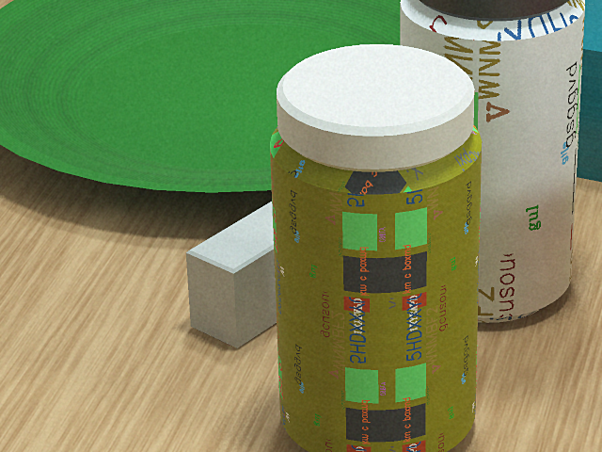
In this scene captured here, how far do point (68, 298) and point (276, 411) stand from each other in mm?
108

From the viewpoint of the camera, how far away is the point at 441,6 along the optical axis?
0.66m

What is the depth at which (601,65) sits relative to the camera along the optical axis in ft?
2.55

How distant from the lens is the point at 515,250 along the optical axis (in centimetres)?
69.4

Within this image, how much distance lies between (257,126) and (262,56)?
68 mm

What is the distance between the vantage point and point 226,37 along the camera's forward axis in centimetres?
92.2

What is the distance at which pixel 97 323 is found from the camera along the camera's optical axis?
72.2 centimetres

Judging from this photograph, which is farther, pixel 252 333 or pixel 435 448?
pixel 252 333

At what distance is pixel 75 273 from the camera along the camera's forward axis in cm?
75.2

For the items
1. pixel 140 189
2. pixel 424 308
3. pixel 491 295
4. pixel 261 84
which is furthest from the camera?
pixel 261 84

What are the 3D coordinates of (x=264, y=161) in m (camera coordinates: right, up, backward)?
(-0.015, 0.027, -0.816)

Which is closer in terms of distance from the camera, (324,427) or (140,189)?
(324,427)

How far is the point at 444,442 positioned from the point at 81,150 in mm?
247

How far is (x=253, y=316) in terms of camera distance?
0.70 m

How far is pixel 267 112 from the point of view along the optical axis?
2.803 feet

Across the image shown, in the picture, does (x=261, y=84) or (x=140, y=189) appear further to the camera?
(x=261, y=84)

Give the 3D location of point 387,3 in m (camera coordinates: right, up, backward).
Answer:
(0.040, 0.104, -0.927)

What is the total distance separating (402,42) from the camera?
2.238ft

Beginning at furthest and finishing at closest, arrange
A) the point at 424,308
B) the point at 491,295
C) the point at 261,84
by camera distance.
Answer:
the point at 261,84
the point at 491,295
the point at 424,308

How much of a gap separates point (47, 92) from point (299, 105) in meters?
0.30

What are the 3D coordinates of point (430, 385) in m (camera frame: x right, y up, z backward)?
(0.041, -0.050, -0.622)

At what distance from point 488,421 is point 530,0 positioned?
141mm

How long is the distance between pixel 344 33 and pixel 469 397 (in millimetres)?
315
